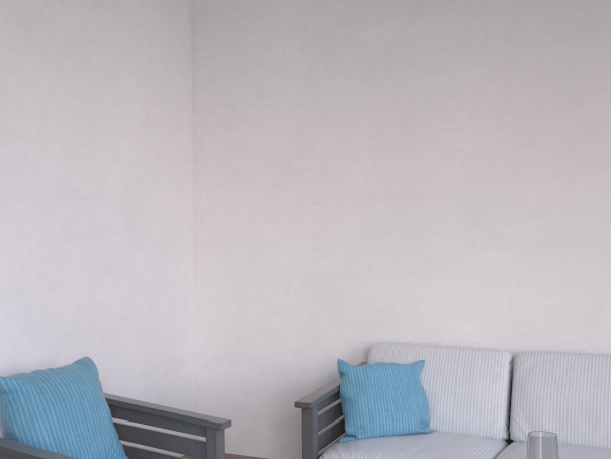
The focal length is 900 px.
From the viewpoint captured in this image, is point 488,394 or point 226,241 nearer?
point 488,394

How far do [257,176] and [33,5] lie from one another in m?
1.50

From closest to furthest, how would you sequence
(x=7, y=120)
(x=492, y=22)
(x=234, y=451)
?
(x=7, y=120) < (x=492, y=22) < (x=234, y=451)

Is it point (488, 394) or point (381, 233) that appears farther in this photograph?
point (381, 233)

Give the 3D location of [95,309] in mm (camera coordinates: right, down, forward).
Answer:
(-969, 369, 4090)

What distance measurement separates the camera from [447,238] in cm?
432

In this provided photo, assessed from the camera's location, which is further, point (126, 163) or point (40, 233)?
point (126, 163)

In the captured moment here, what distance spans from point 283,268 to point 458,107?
3.94ft

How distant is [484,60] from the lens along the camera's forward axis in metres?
4.24

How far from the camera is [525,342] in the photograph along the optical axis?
13.7ft

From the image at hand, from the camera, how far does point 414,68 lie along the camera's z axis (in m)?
4.38

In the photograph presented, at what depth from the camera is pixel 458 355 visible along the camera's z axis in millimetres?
4096

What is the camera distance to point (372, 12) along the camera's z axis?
4.46 meters

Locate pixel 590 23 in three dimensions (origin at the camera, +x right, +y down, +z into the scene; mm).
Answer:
(1252, -906, 4051)

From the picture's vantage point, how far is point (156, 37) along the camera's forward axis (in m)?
4.56

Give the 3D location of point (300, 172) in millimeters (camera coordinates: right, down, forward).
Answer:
(-25, -292, 4628)

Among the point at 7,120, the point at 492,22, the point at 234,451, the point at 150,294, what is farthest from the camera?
the point at 234,451

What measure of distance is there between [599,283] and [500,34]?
3.97ft

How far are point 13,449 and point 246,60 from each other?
101 inches

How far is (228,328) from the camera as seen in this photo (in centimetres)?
481

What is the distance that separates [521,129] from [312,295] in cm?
131

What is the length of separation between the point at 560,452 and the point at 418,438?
0.57 meters

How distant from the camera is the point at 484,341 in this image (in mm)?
4255
